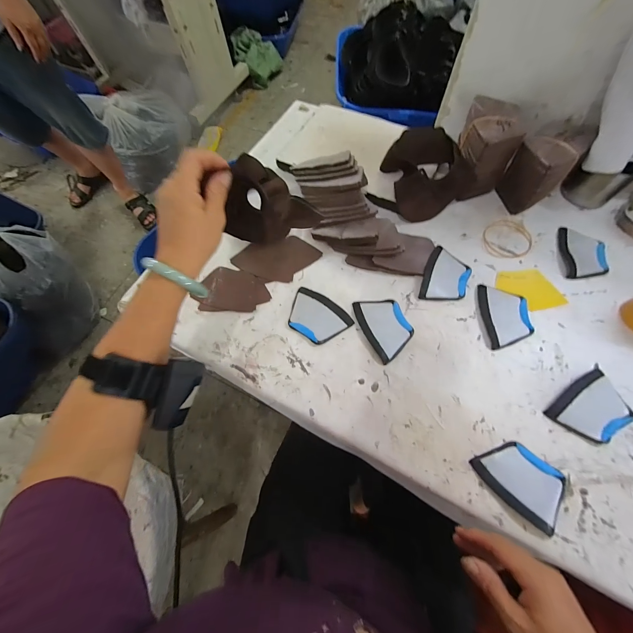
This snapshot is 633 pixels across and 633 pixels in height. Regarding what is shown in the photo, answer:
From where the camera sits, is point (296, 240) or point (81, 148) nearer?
point (296, 240)

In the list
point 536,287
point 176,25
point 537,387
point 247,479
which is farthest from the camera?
point 176,25

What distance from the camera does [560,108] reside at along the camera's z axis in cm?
48.4

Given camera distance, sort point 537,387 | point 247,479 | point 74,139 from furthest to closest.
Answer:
point 74,139
point 247,479
point 537,387

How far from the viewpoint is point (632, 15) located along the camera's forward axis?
37.6 cm

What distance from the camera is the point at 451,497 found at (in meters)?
0.36

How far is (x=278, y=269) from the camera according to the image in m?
0.50

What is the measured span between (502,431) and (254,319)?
39.4 centimetres

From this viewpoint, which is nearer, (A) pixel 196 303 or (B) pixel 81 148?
(A) pixel 196 303

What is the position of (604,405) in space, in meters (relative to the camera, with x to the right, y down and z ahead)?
(0.383, 0.118, 0.379)

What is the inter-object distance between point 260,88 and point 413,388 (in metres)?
2.09

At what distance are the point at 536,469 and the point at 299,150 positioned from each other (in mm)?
657

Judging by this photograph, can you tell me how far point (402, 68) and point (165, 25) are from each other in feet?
3.98

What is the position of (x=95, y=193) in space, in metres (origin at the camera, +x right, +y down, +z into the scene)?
(-1.147, -0.638, 1.475)

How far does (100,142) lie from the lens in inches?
45.05

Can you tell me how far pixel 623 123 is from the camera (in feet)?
1.36

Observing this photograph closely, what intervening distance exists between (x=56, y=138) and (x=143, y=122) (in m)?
0.35

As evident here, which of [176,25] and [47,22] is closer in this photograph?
[176,25]

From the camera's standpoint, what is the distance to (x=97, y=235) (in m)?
1.45

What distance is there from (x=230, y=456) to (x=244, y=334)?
774mm

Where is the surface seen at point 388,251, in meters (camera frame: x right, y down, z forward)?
(0.119, -0.107, 0.470)

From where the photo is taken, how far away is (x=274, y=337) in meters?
0.46

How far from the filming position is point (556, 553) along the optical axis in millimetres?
333
